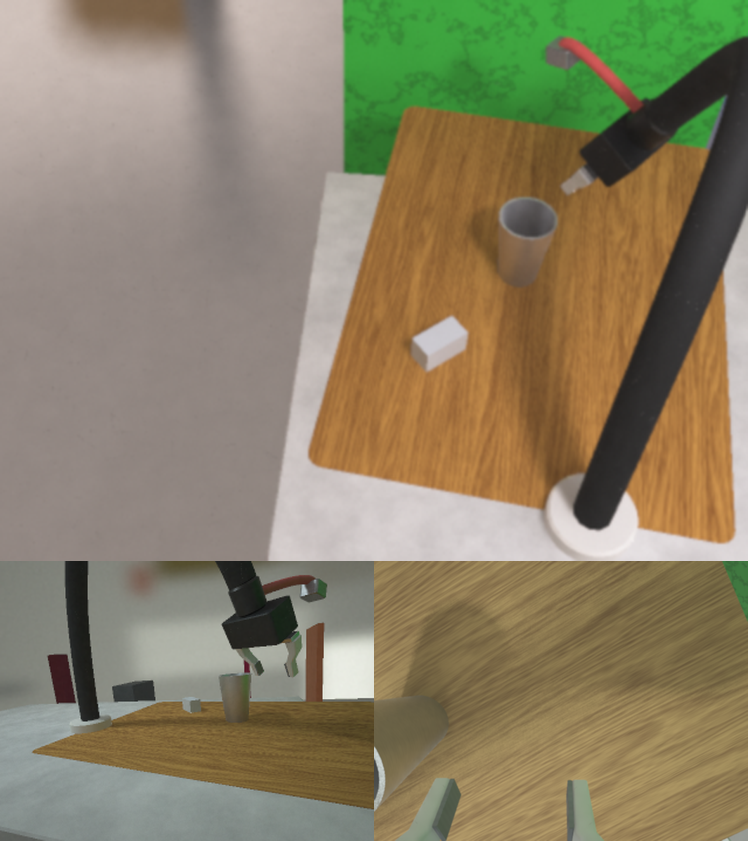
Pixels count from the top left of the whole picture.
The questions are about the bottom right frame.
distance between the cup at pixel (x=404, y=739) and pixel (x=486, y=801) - 12 cm
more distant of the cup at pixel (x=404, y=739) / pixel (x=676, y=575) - Pixel (x=676, y=575)
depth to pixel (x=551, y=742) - 22 cm
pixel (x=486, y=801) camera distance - 24 cm
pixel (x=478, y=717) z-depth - 22 cm
